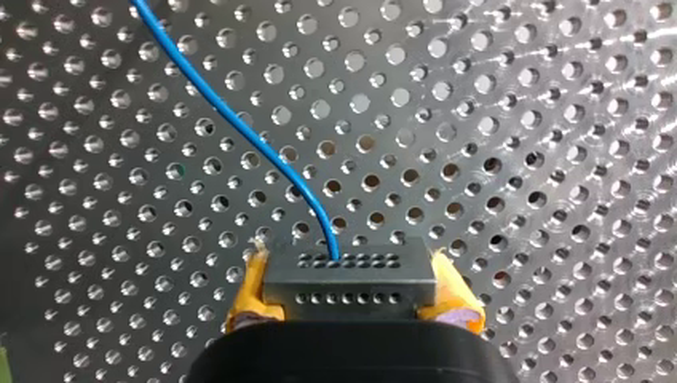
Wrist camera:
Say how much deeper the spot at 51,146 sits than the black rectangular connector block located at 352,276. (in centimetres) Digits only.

13.1

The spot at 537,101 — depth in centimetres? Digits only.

23.2

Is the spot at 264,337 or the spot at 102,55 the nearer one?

spot at 264,337

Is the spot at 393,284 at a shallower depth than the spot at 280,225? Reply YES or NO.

YES

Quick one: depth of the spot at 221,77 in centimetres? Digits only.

24.0

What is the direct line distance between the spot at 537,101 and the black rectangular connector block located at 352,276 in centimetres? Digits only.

15.7

